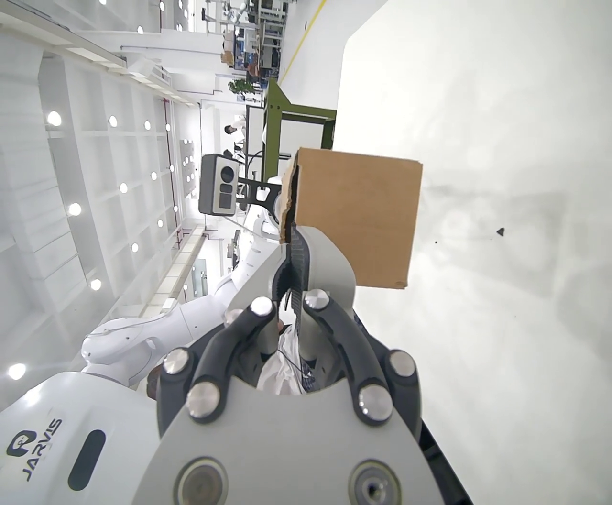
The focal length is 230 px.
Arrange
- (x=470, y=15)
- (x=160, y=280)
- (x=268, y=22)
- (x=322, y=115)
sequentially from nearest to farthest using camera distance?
(x=470, y=15)
(x=322, y=115)
(x=268, y=22)
(x=160, y=280)

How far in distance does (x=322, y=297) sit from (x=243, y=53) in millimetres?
5793

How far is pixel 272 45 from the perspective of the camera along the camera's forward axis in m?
4.25

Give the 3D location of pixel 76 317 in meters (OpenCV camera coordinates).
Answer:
(-3.715, 1.230, 3.486)

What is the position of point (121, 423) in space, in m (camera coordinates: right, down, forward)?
(-0.254, 0.256, 0.292)

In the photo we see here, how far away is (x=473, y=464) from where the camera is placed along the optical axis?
22.2 centimetres

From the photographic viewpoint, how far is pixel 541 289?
171mm

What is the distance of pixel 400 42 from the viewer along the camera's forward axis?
0.33 m

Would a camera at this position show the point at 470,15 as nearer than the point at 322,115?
Yes

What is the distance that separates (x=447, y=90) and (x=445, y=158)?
0.08m

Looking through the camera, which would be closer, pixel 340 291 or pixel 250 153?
pixel 340 291

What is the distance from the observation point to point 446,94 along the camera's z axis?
0.26m

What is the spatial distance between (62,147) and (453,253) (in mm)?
5275

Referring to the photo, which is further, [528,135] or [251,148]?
[251,148]

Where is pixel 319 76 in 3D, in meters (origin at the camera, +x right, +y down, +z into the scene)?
(0.198, -1.834, 2.421)

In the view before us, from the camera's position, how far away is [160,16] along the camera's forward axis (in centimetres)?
451.1

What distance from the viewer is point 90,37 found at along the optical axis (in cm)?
318.9

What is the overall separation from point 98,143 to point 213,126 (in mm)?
2884

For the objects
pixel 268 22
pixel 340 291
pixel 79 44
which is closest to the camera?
pixel 340 291

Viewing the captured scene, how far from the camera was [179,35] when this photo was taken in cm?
391.9

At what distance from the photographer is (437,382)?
0.28 meters

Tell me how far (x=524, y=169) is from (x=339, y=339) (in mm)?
234

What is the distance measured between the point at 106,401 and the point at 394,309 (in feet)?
1.52
